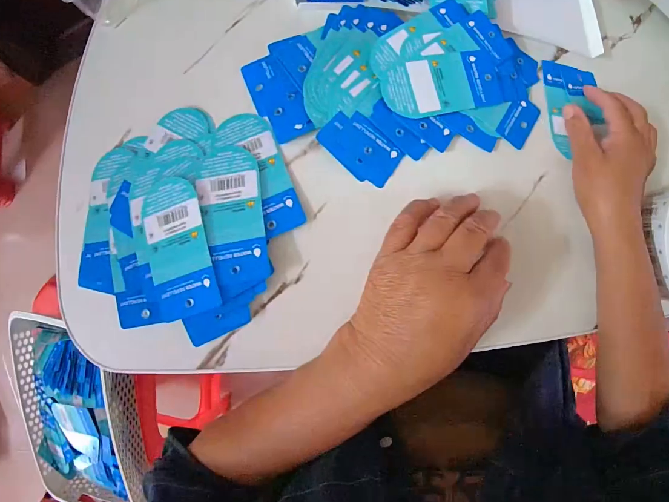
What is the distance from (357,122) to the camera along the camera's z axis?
0.817 ft

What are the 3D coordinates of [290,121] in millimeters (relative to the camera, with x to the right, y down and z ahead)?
(-34, -90, 251)

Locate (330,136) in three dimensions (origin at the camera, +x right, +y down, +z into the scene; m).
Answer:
(-0.005, -0.078, 0.249)

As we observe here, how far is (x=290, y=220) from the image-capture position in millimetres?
253

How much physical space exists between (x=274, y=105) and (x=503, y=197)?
0.18 meters

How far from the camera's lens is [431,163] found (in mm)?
259

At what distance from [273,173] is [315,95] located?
61mm

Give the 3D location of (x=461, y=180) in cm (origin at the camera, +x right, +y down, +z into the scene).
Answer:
(9.2, -5.3, 26.1)

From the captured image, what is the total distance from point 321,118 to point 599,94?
0.23m

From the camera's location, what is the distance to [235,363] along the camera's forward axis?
25.3cm

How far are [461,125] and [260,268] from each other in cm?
17.6

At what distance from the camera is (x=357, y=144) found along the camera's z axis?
0.25 metres

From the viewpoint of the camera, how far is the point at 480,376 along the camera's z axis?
0.33 meters

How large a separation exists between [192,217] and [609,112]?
12.86 inches

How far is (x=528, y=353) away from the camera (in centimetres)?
33.3

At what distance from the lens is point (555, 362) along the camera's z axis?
1.024 ft

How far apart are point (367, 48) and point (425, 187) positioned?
4.44 inches

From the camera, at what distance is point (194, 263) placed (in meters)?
0.24
